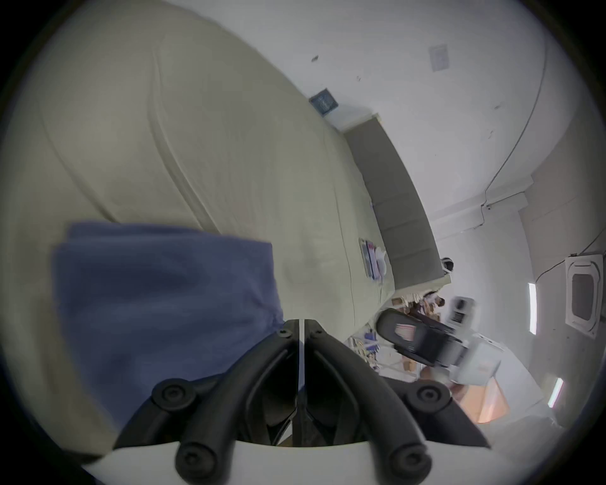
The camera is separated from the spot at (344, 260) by 50 cm.
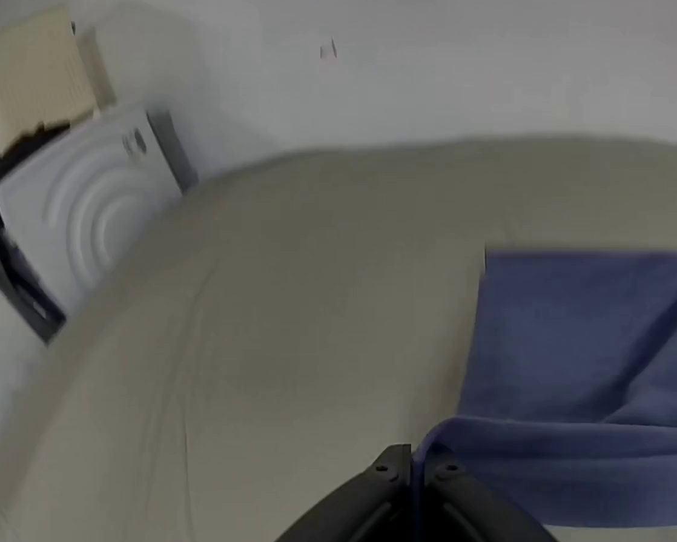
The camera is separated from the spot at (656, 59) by 47 cm.
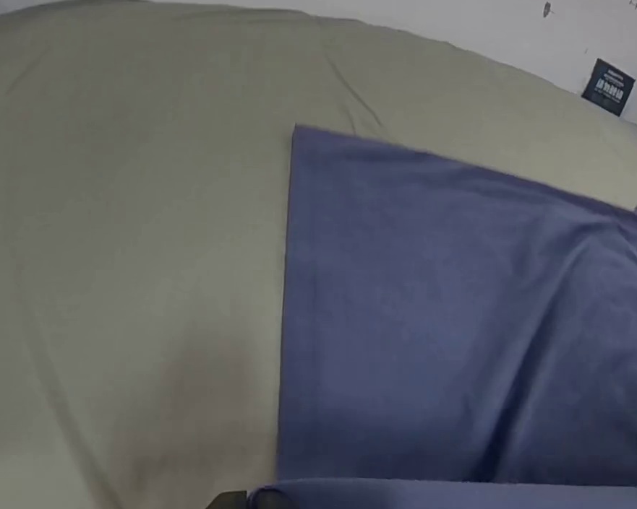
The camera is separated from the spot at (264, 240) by 29 cm.
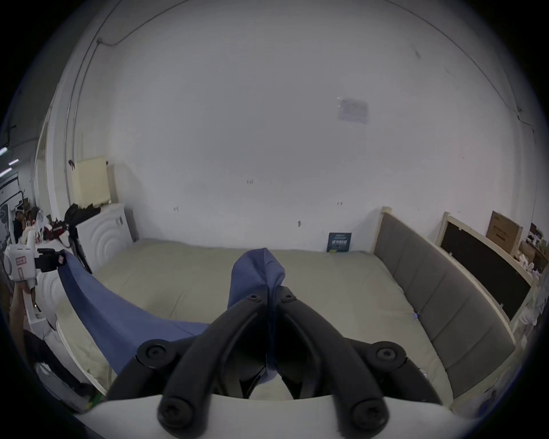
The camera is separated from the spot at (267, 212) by 112 cm.
